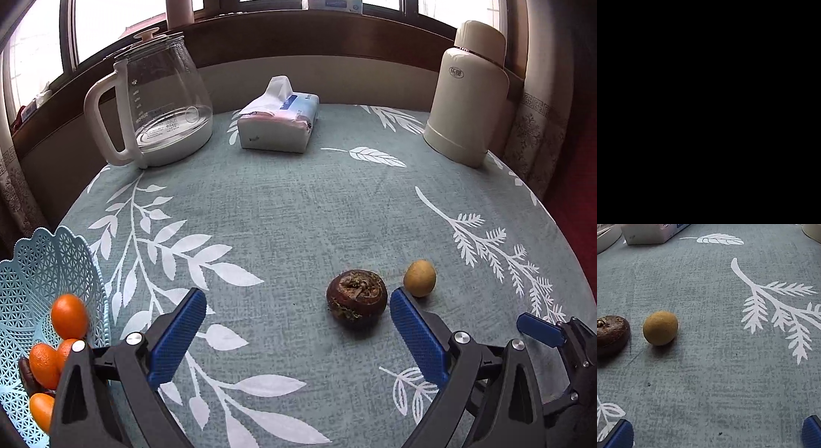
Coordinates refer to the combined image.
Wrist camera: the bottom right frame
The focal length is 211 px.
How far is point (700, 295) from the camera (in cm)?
18.9
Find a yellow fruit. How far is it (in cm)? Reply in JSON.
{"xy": [660, 327], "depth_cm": 14.8}
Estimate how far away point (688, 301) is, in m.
0.187
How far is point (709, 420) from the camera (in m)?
0.121
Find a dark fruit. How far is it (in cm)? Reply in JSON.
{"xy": [607, 336], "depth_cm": 15.1}
